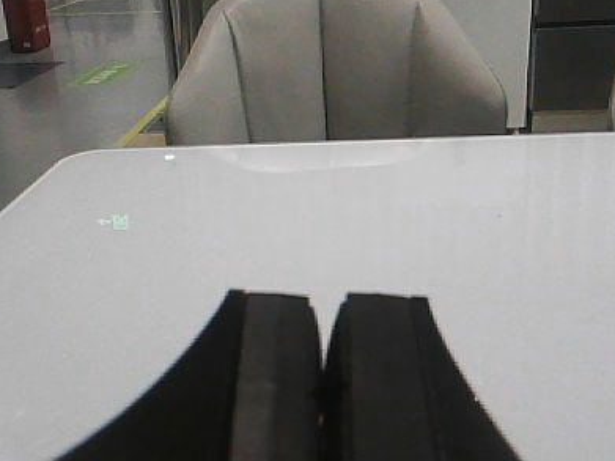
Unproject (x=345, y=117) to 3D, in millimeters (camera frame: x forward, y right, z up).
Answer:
(1167, 58, 173)

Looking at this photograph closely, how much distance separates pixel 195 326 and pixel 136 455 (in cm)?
45.4

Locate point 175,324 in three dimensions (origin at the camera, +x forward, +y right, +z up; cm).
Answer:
(53.1, -8.9, -6.3)

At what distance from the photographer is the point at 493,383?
448 mm

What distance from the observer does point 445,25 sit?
1109 millimetres

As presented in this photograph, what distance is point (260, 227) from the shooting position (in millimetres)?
680

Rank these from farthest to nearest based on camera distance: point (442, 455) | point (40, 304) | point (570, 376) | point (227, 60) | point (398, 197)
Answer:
point (227, 60)
point (398, 197)
point (40, 304)
point (570, 376)
point (442, 455)

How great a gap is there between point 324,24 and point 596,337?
2.583ft

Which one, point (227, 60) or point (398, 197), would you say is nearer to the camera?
point (398, 197)

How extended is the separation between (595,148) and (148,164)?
0.490 metres

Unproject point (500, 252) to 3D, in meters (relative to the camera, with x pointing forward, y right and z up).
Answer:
(0.605, 0.152, -0.017)

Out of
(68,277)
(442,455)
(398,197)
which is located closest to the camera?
(442,455)

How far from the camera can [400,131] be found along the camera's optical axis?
1141mm

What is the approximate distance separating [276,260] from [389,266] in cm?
9.0

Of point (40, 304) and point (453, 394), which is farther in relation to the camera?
point (40, 304)

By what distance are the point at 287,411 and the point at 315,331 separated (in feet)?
0.060

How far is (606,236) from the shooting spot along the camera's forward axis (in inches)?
24.32

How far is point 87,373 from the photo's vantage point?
0.483 meters

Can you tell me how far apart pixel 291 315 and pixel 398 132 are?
1055 mm

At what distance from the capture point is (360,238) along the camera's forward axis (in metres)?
0.643

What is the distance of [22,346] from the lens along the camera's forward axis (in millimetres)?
517

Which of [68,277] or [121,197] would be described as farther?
[121,197]

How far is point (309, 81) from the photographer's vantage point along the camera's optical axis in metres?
1.160
